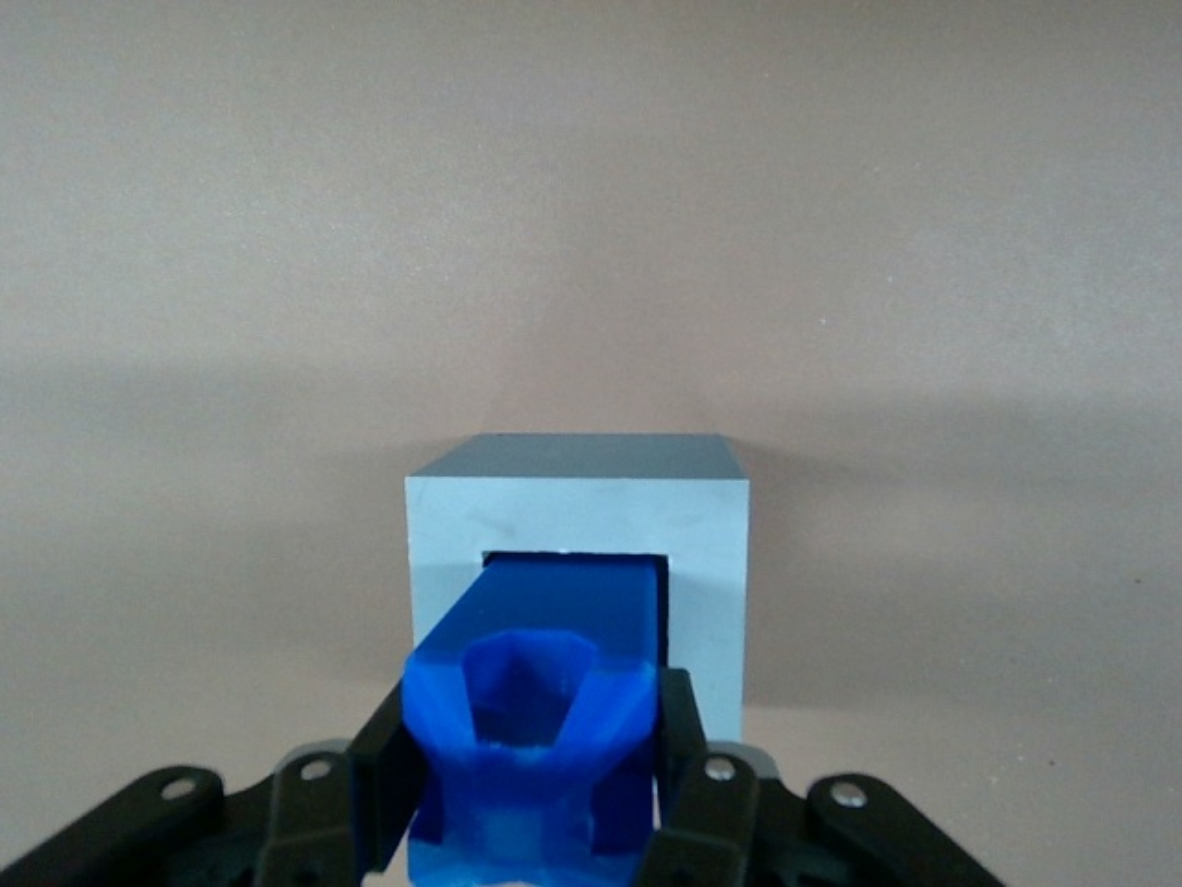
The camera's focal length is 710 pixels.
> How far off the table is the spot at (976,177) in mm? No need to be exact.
0 millimeters.
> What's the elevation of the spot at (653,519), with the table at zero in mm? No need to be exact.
82 millimeters.
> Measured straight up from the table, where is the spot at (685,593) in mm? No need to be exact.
81 millimeters.
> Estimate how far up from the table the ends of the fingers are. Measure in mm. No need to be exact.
113 millimeters.
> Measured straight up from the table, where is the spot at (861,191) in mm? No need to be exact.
0 millimeters.
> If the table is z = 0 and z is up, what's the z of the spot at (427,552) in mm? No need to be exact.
81 millimeters.
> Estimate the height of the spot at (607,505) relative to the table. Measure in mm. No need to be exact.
82 millimeters.
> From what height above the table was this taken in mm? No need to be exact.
256 millimeters.
